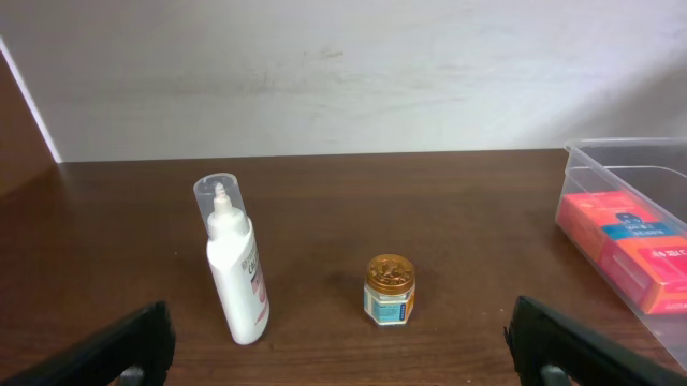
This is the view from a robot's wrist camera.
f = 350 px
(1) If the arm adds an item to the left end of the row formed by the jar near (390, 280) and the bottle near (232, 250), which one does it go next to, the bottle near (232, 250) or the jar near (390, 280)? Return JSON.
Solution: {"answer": "the bottle"}
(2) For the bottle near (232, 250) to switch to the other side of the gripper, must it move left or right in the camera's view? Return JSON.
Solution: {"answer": "right"}
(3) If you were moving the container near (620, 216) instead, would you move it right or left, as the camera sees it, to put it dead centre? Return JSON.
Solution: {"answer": "left"}
